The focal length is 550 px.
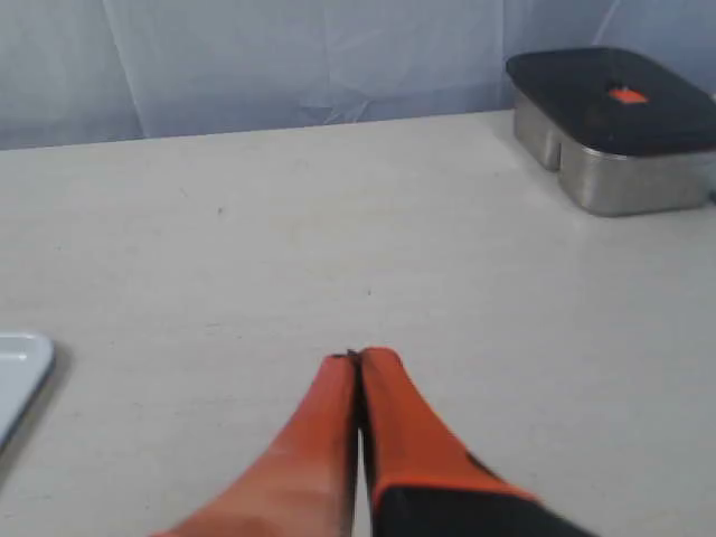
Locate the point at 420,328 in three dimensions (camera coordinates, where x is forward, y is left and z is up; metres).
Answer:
(0.387, -0.045, -0.059)

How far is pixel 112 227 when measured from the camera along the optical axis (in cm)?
50.8

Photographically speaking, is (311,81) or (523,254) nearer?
(523,254)

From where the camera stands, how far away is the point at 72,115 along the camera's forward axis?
0.693 metres

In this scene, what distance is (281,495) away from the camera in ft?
0.224

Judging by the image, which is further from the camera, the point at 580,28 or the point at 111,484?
the point at 580,28

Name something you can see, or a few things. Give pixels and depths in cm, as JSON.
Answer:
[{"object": "tray", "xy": [17, 370], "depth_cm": 36.3}, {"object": "black lid", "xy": [615, 123], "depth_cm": 47.0}]

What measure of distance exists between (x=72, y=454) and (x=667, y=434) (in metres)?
0.335

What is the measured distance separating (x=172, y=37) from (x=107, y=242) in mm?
285

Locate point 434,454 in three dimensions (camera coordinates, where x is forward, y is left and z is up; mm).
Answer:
(77, -11, -29)

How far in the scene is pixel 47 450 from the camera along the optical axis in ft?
1.043

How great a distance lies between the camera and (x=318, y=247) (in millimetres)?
469

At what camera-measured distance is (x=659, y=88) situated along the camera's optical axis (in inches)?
20.71

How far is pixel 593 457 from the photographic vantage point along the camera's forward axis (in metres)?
0.302

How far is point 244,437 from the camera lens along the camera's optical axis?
0.320m

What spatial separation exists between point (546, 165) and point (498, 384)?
293mm

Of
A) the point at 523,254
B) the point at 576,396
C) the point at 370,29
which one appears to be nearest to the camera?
the point at 576,396

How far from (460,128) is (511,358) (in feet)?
1.191
